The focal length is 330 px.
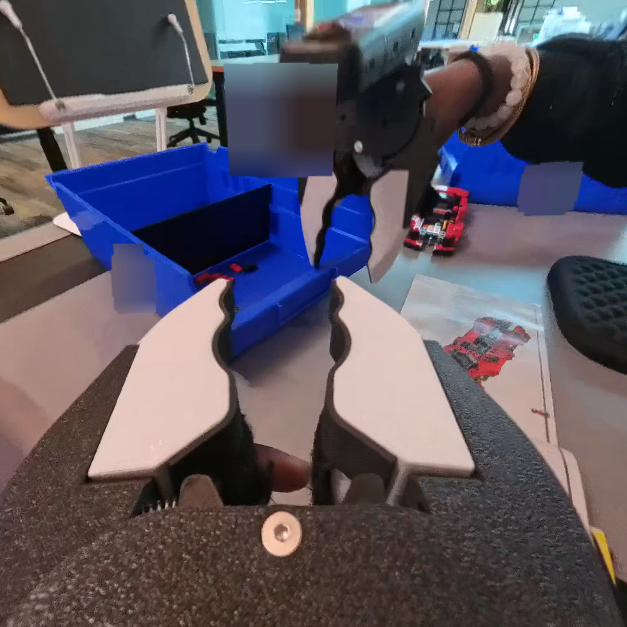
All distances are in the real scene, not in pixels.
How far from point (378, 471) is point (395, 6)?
232mm

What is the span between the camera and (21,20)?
11.86 inches

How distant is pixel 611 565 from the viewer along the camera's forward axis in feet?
0.580

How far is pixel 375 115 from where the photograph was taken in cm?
22.5

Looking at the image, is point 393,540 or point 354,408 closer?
point 393,540

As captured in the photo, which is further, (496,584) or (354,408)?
(354,408)

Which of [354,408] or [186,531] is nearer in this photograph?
[186,531]

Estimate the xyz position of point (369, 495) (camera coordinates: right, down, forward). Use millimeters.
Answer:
(9, 31, 60)

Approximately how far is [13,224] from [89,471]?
8.671ft

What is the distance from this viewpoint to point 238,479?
0.186 meters

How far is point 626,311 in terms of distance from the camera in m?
0.340

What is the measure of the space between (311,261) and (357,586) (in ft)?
0.878

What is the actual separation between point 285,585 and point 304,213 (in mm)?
263

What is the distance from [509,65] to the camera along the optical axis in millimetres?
247

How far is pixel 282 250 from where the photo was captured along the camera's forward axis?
0.425 meters

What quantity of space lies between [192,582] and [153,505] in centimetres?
2.1

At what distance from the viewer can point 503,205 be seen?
0.577 m

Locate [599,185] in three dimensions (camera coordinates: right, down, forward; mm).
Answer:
(422, -193, 532)

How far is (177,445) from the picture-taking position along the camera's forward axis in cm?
6.5

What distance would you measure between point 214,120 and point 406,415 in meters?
4.998

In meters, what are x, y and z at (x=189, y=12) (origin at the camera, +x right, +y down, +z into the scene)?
(-0.183, -0.441, 0.454)
